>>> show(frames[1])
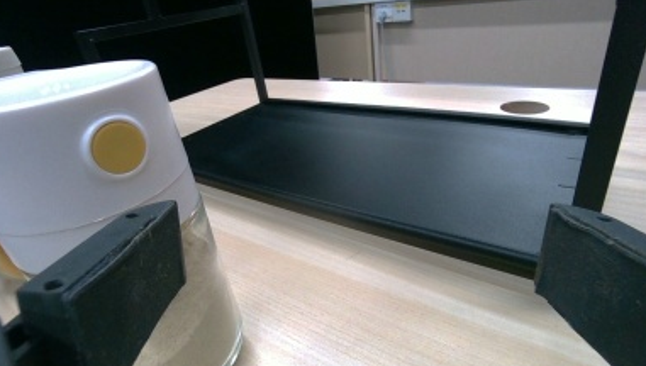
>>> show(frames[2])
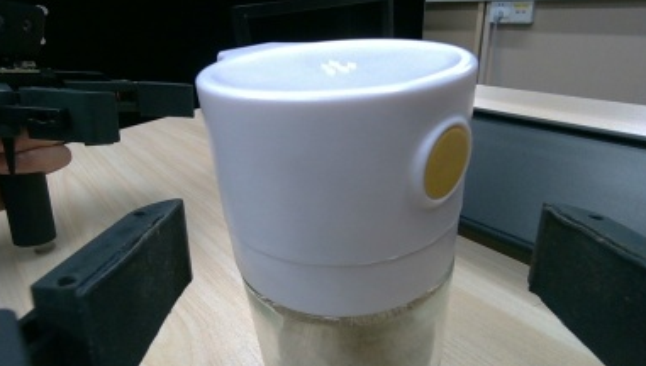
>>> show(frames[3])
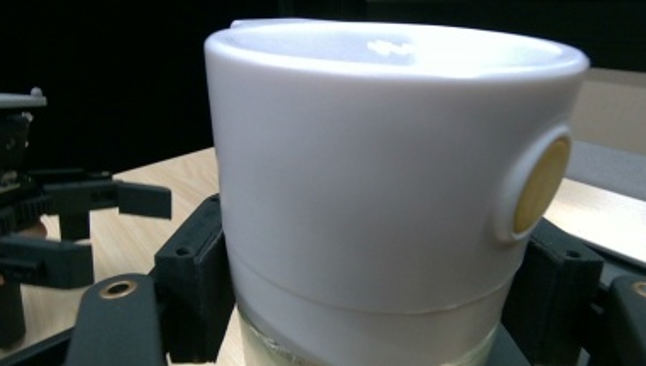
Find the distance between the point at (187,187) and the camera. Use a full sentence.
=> The camera sees the point at (187,187) at a depth of 467 mm.
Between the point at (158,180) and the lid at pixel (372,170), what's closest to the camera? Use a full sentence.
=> Of the point at (158,180) and the lid at pixel (372,170), nearest the camera position is the lid at pixel (372,170).
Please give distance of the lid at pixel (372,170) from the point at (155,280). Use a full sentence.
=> The distance of the lid at pixel (372,170) from the point at (155,280) is about 51 mm.
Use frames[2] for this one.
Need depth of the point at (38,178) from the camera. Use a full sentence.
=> The estimated depth of the point at (38,178) from the camera is 239 mm.
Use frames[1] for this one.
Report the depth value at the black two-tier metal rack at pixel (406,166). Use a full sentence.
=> The camera is separated from the black two-tier metal rack at pixel (406,166) by 303 mm.
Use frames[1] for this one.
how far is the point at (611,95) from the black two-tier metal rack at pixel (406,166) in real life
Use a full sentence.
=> The black two-tier metal rack at pixel (406,166) and the point at (611,95) are 174 mm apart.
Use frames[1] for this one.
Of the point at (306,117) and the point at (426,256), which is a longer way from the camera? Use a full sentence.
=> Of the point at (306,117) and the point at (426,256), the one with the larger depth is the point at (306,117).
